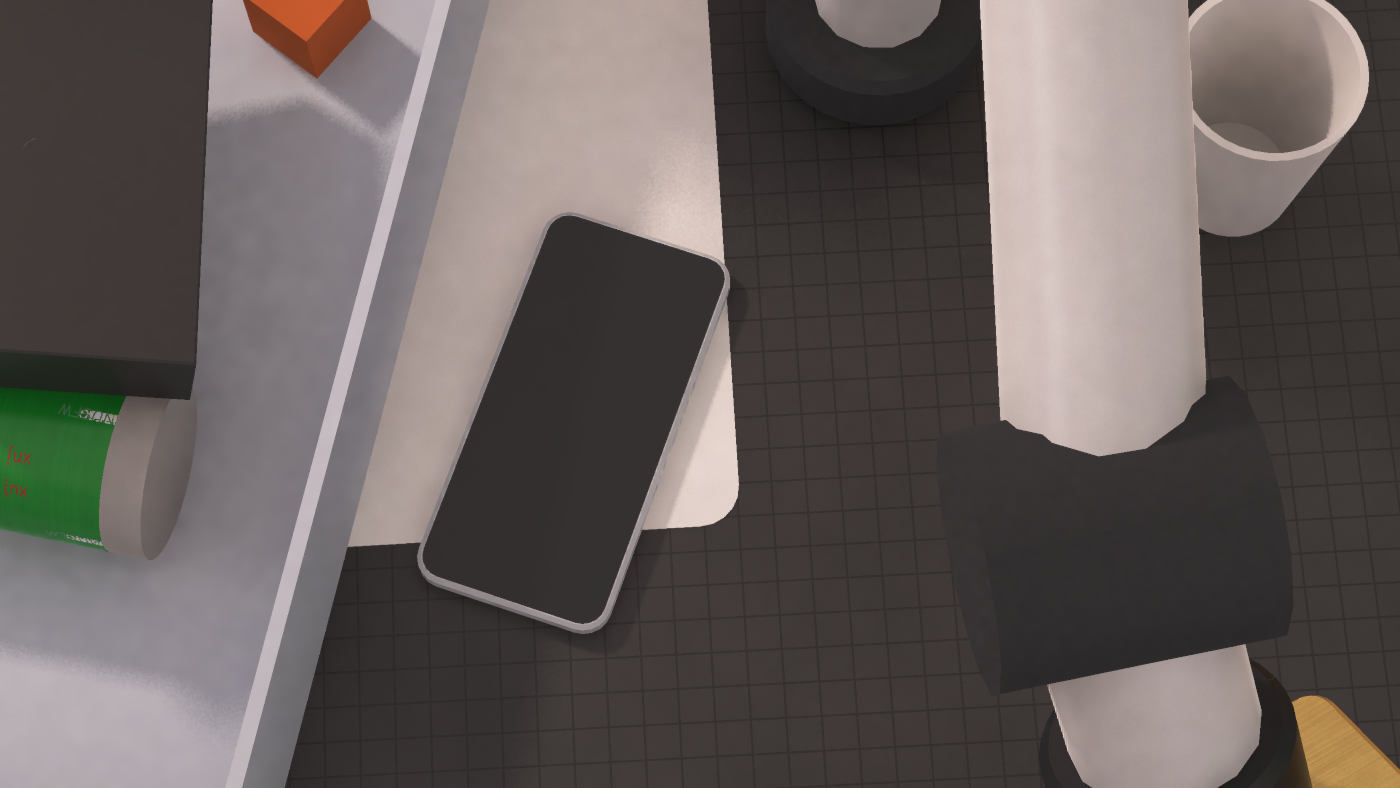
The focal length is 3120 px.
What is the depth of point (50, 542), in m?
1.138
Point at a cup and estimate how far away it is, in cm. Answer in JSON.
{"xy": [1268, 103], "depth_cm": 117.0}
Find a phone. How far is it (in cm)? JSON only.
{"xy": [574, 423], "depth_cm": 114.6}
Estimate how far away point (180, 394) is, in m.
1.091
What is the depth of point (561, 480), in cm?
113.9
